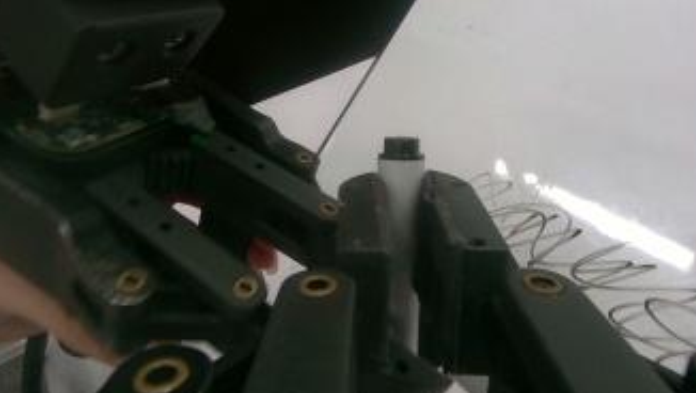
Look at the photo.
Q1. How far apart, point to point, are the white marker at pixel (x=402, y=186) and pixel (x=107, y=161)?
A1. 8.3 centimetres or so.

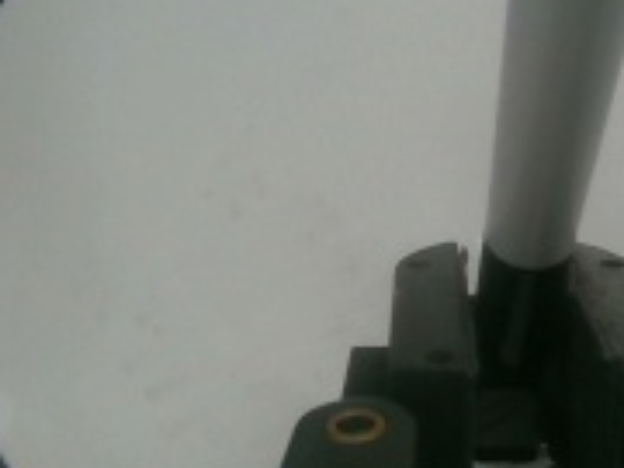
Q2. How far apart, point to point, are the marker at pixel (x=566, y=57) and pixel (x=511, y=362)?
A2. 4.2 centimetres or so.

